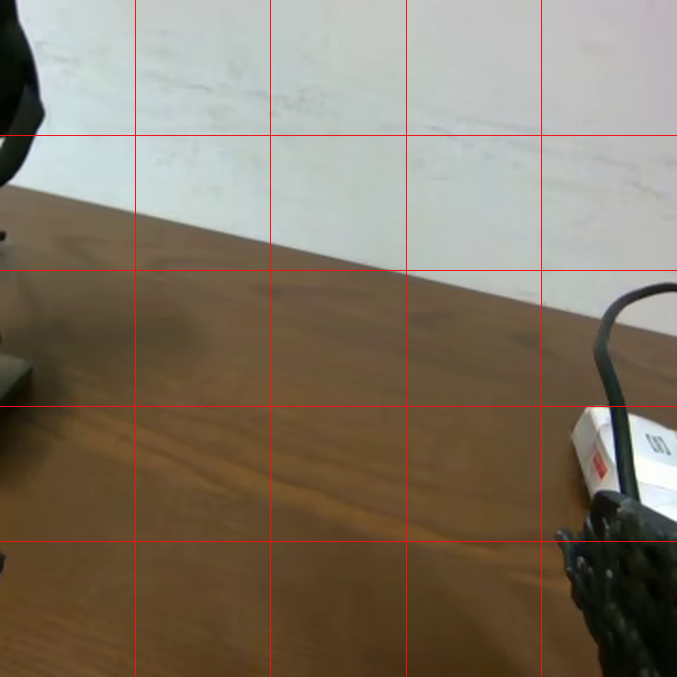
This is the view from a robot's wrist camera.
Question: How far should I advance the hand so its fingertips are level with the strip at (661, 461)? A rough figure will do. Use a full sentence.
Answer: Counting only the direction the gripper points, the strip at (661, 461) is ahead of the jaw tips by 178 mm.

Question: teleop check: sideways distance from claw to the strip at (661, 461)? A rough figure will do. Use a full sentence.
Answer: Relative to the jaws, the side-to-side position of the strip at (661, 461) is 199 mm to the right.

